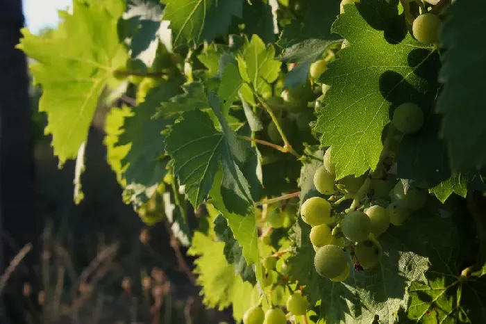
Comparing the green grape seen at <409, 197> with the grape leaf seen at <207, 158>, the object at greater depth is the grape leaf.
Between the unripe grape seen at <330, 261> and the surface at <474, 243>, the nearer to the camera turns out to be the unripe grape seen at <330, 261>.
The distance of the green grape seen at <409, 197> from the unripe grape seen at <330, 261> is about 49 millimeters.
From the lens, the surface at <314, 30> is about 435 millimeters away.
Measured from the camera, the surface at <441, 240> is 413 millimeters away.
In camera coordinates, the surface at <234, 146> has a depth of 443 millimeters.
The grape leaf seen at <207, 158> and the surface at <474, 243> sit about 148 millimeters from each other.
